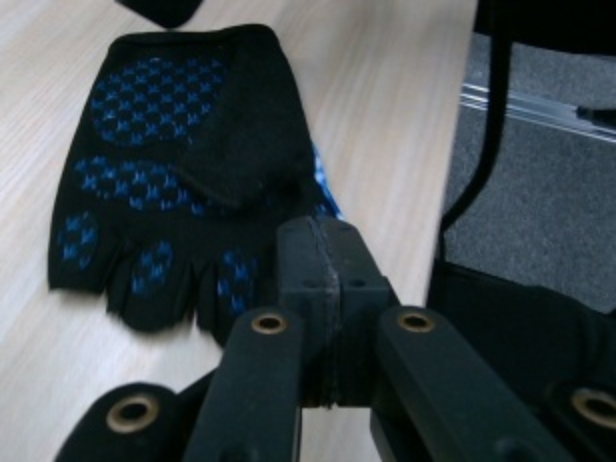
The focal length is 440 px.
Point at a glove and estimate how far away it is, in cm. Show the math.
Position in the image: (187, 175)
Edge pixels: (75, 139), (316, 213)
Size in the image = sqrt((316 - 75)^2 + (213 - 139)^2) = 252 px
Real size ≈ 8.5 cm
Distance from the camera = focal length * real size / size in the image = 440 * 8.5 / 252 = 14.8 cm
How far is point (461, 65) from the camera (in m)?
0.193
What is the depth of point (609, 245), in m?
0.950
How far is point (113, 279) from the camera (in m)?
0.128
